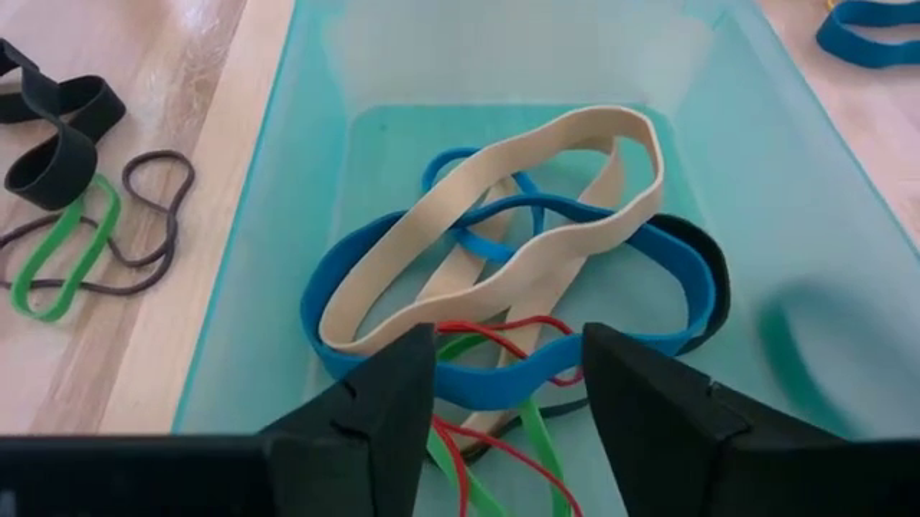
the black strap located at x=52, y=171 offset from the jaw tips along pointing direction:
9.6 cm.
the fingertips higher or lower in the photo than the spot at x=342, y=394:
Higher.
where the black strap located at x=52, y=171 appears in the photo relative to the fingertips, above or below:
Above.
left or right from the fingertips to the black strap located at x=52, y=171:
Left.
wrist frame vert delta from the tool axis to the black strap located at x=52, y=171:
2.4 cm up.
